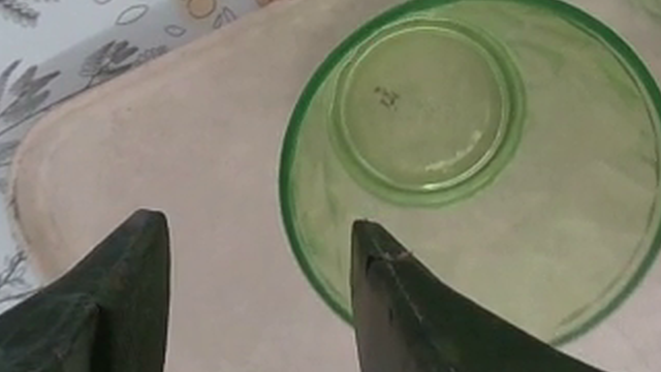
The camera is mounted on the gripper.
- jaw tip to the tray @ (197, 149) distance: 12.1 cm.
